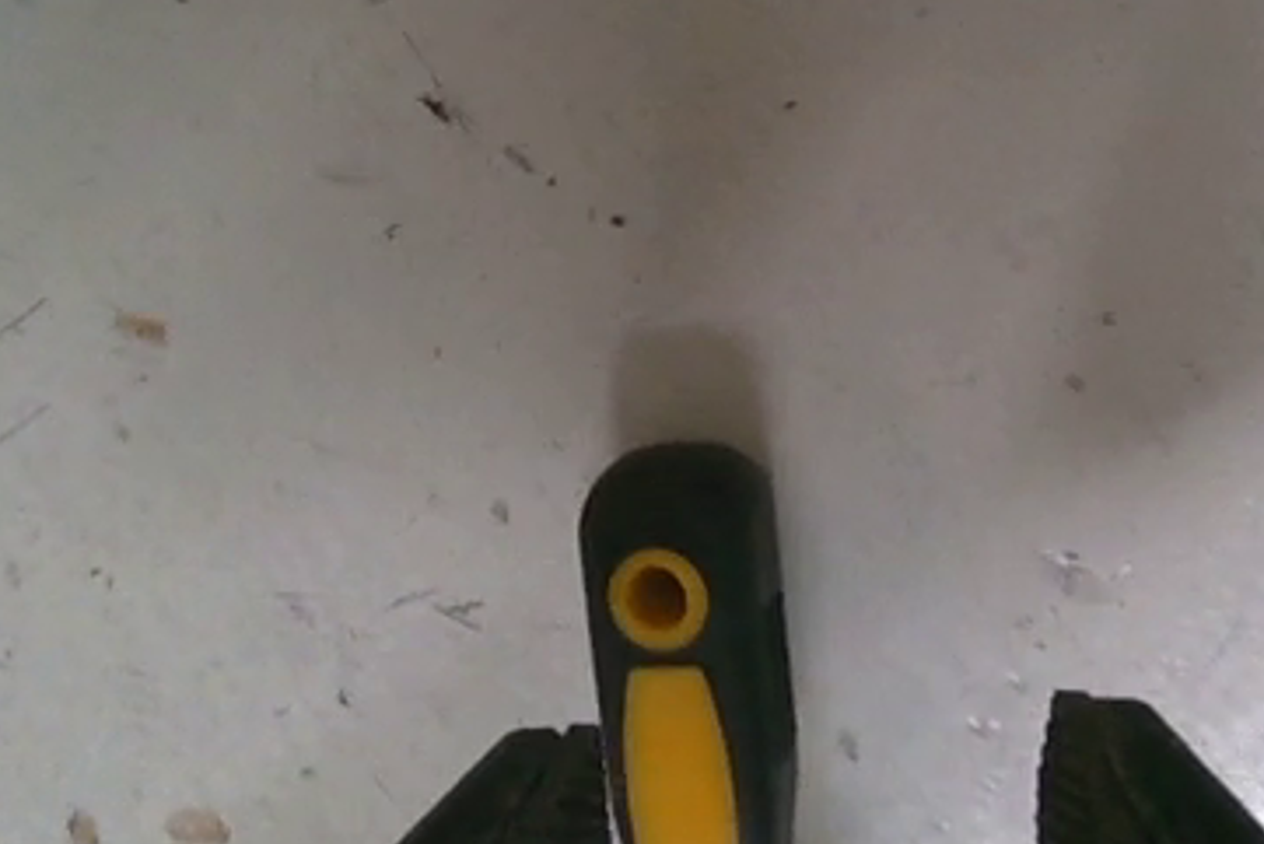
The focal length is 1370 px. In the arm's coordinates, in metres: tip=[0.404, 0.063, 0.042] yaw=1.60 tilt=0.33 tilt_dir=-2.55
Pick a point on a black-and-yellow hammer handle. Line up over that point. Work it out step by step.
Black-and-yellow hammer handle: pixel (681, 541)
Where the gripper would land: (854, 620)
Error right in the picture ~ -0.012 m
Error up in the picture ~ 0.011 m
Picture right, in the arm's axes = (cos(yaw), sin(yaw)) = (cos(1.60), sin(1.60)) = (-0.029, 1.000)
Picture up, in the arm's axes = (-sin(yaw), cos(yaw)) = (-1.000, -0.029)
Move = error right * picture right + error up * picture up = -0.012 * (-0.029, 1.000) + 0.011 * (-1.000, -0.029) = (-0.011, -0.012) m
Goal = tip + move = (0.404, 0.063) + (-0.011, -0.012) = (0.393, 0.051) m
Distance to move = sqrt((-0.011)**2 + (-0.012)**2) = 0.016 m
Lined up already (within 0.02 m)? 0.016 < 0.02, so yes
